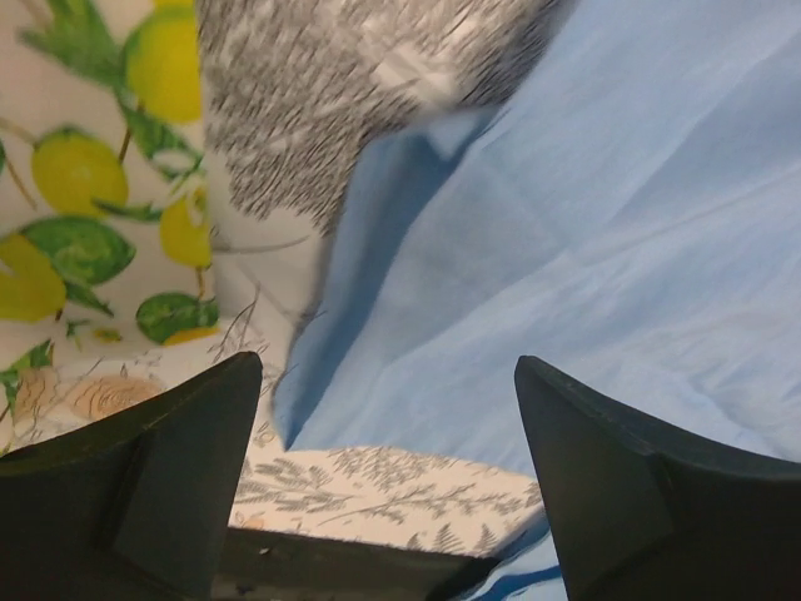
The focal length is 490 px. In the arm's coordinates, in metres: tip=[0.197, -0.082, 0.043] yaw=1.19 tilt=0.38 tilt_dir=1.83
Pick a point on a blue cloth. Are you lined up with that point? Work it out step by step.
Blue cloth: pixel (605, 226)
Spot straight below the gripper: (362, 310)
Error right in the picture ≈ 0.088 m
Error up in the picture ≈ 0.021 m
Picture right, in the arm's axes = (cos(yaw), sin(yaw)) = (cos(1.19), sin(1.19)) = (0.372, 0.928)
Picture up, in the arm's axes = (-sin(yaw), cos(yaw)) = (-0.928, 0.372)
Move = error right · picture right + error up · picture up = 0.088 · (0.372, 0.928) + 0.021 · (-0.928, 0.372) = (0.013, 0.089) m
Target = tip + move = (0.197, -0.082) + (0.013, 0.089) = (0.210, 0.007) m
Distance to move = √(0.013² + 0.089²) = 0.090 m
Lined up (within 0.02 m)? 0.090 ≥ 0.02, so no
